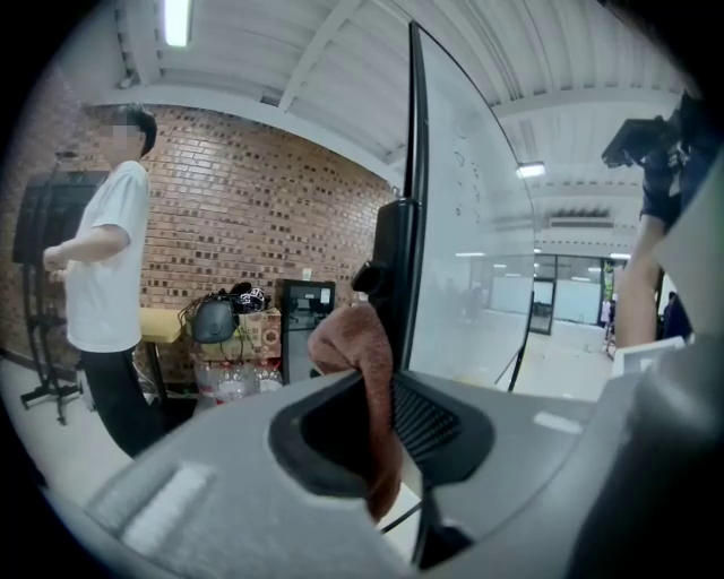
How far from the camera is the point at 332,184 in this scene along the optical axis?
1486 millimetres

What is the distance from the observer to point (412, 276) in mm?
118

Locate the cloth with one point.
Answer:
(364, 362)

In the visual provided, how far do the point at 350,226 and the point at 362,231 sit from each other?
171 mm

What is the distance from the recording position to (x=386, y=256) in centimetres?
12.5

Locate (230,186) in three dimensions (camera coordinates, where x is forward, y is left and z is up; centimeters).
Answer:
(97.5, 105.5, 77.9)

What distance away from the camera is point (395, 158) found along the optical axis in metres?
1.863

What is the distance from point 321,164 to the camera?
4.529ft

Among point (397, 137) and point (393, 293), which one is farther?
point (397, 137)

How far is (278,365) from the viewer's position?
1.032 meters

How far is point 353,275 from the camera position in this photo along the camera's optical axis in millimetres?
1838

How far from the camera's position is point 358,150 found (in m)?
1.636

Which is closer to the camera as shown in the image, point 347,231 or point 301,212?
point 301,212

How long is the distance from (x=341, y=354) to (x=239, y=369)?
1235 millimetres

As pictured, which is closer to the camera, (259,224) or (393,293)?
(393,293)

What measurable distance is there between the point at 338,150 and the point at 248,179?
37.96 inches

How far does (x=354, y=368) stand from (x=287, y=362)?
1.212 metres

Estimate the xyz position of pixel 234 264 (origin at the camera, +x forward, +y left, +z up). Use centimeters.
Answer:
(110.3, 102.2, 19.0)
